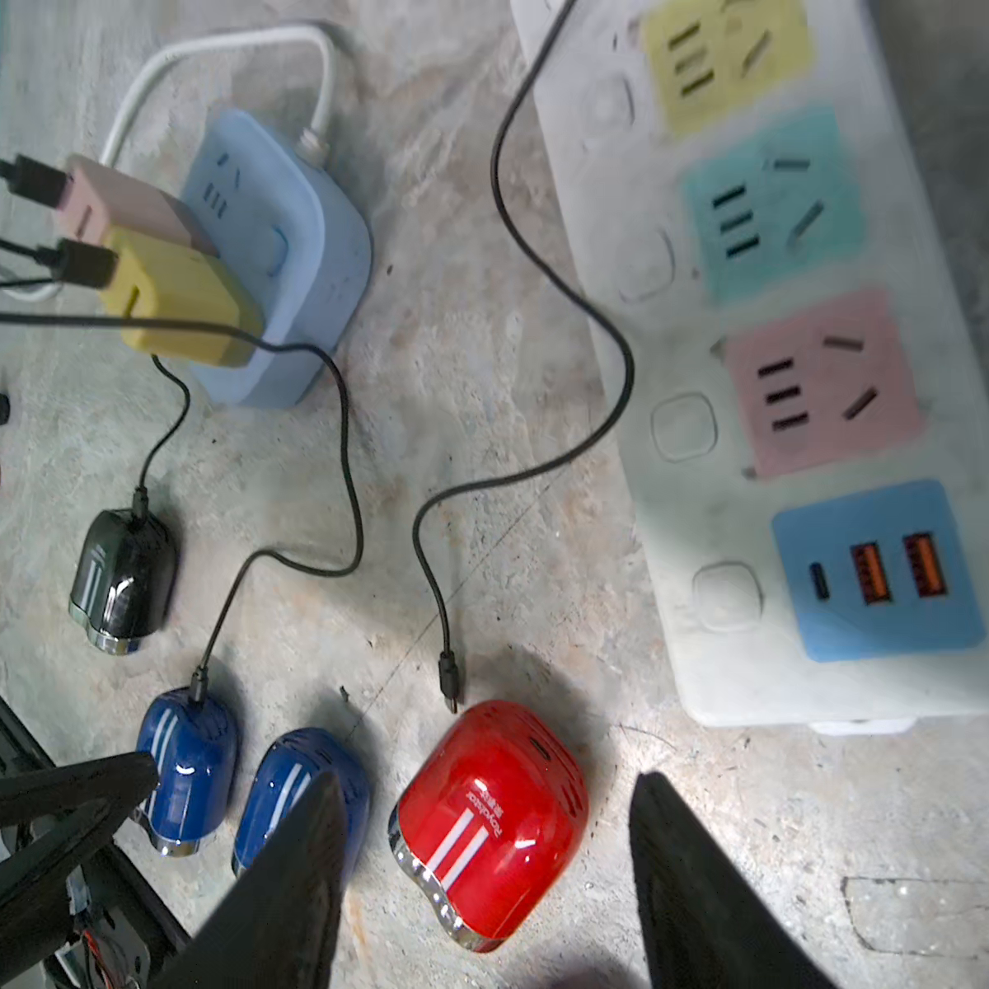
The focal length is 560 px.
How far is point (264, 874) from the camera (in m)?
0.072
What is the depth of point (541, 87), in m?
0.160
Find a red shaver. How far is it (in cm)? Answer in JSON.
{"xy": [489, 822], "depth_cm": 17.8}
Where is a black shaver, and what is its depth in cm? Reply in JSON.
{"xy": [122, 579], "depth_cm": 29.2}
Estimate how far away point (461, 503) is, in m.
0.212
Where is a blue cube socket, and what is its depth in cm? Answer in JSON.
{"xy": [289, 249], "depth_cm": 21.4}
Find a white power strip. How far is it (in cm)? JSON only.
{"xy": [785, 386], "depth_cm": 13.2}
